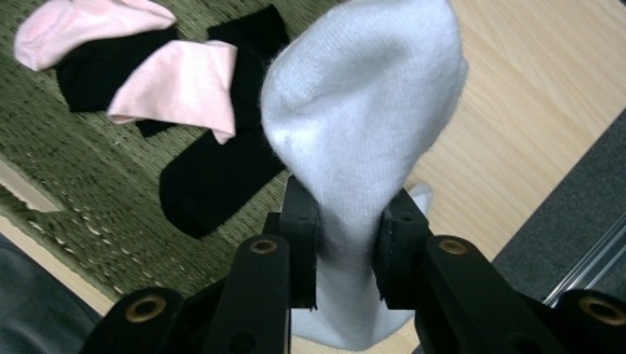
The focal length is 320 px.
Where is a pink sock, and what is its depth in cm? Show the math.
Location: (174, 92)
Endpoints: (171, 121), (187, 42)
Size in pixels = √((187 − 171)² + (121 − 42)²) = 81 px
Real size ≈ 7.7 cm
Depth = focal length × real size ÷ size in pixels = 320 × 7.7 ÷ 81 = 30.4 cm
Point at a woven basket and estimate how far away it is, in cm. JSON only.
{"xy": [86, 158], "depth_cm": 32.4}
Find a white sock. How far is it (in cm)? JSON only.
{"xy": [366, 78], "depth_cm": 8.1}
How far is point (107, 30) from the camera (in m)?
0.302
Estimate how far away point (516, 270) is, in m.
0.992
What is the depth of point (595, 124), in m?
0.335
